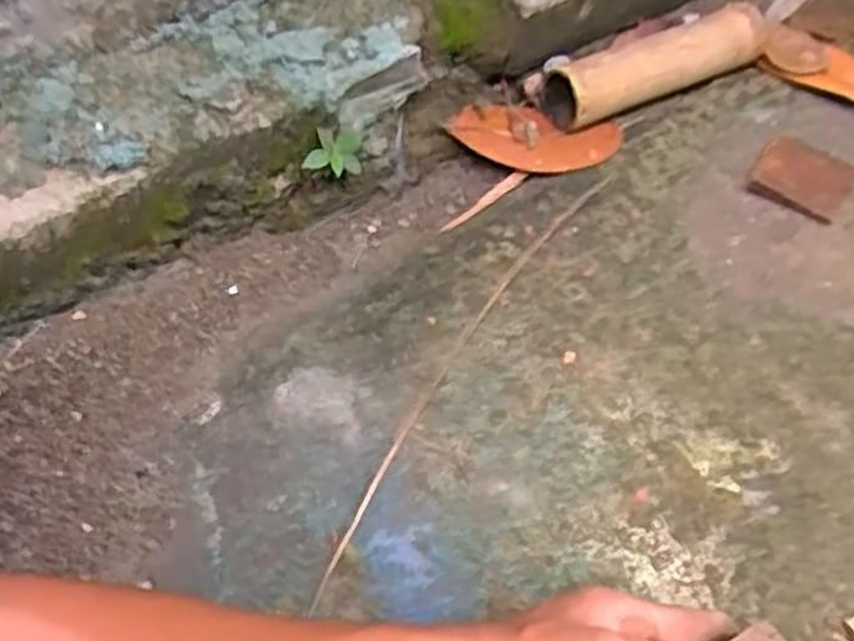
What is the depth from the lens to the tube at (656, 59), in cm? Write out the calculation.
Opposite edges: (545, 110), (769, 24)
Physical size across the view ~ 19.6 cm
Size in pixels = sqrt((769 - 545)**2 + (110 - 24)**2) = 240 px
Focal length ~ 840 px
Distance from the camera = focal length * physical size / size in pixels = 840 * 19.6 / 240 = 68.6 cm
